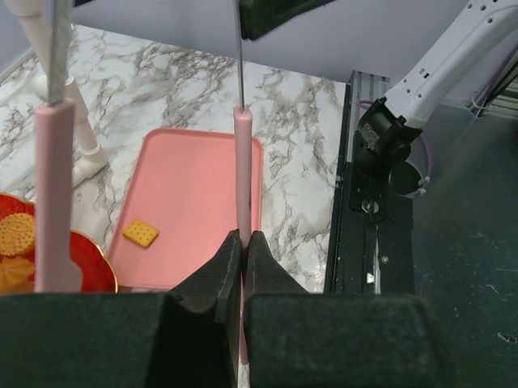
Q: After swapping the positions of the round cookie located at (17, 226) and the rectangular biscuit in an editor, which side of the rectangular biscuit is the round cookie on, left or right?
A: Right
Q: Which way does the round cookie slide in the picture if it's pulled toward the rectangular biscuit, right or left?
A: Right
